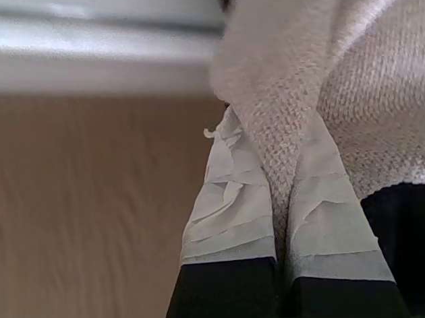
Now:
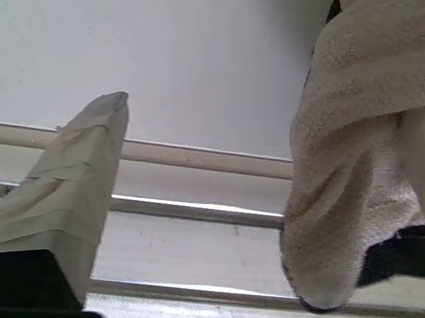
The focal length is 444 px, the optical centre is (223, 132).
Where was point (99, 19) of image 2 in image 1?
out of view
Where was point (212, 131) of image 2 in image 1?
out of view
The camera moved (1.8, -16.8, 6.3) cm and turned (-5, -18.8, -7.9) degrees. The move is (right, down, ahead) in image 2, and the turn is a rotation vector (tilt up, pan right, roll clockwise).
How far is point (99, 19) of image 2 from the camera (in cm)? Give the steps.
In image 1: out of view, so can't triangulate
Depth by eye ~ 20.1 cm
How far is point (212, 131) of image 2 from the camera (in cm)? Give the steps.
In image 1: out of view, so can't triangulate
Depth by eye ~ 21.4 cm
